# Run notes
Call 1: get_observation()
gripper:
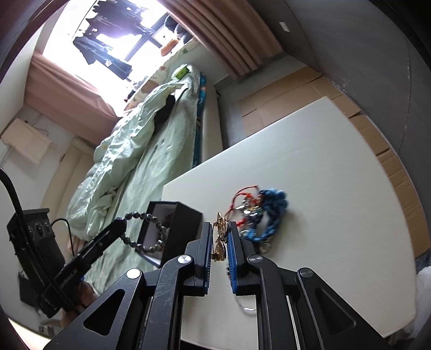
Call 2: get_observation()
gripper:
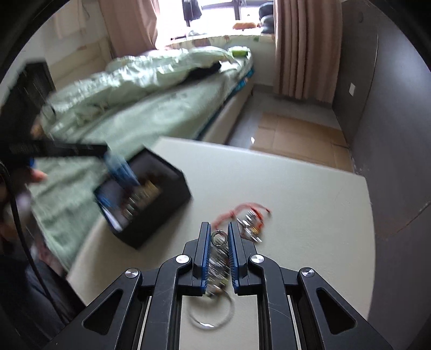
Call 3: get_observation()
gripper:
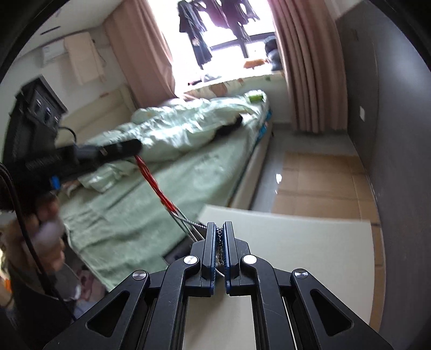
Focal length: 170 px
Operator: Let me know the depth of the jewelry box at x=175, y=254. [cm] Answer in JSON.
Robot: {"estimate_cm": 32.1}
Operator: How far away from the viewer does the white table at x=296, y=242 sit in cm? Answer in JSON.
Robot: {"estimate_cm": 30.2}
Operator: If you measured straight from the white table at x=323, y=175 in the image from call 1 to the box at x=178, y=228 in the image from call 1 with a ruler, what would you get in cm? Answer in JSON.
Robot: {"estimate_cm": 22.7}
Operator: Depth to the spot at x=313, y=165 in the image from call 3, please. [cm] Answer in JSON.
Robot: {"estimate_cm": 110.1}
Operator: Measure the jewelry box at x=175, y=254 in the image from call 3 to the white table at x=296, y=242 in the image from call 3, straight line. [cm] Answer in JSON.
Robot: {"estimate_cm": 25.5}
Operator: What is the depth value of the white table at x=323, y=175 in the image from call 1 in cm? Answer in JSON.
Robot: {"estimate_cm": 18.1}
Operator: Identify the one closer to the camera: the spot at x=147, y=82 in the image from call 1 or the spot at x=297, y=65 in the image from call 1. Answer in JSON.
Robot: {"estimate": "spot at x=297, y=65 in the image from call 1"}
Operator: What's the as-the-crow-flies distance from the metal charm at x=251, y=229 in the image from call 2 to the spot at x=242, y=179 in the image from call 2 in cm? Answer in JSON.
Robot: {"estimate_cm": 8.7}
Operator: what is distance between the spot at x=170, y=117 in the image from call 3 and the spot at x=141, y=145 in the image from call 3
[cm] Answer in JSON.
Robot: {"estimate_cm": 117.5}
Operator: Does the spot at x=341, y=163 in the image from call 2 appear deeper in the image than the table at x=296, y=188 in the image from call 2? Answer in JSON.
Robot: {"estimate": true}
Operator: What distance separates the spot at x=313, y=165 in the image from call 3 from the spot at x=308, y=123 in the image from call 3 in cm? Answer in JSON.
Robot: {"estimate_cm": 51.7}
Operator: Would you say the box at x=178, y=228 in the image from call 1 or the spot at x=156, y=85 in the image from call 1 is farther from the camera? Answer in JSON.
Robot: {"estimate": "spot at x=156, y=85 in the image from call 1"}
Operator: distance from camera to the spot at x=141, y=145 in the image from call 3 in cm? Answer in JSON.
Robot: {"estimate_cm": 15.4}
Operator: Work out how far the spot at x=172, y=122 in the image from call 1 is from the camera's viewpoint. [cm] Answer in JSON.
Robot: {"estimate_cm": 67.3}
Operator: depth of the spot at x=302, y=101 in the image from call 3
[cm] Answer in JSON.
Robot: {"estimate_cm": 122.4}
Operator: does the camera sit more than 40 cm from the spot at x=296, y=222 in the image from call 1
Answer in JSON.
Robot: {"estimate": false}
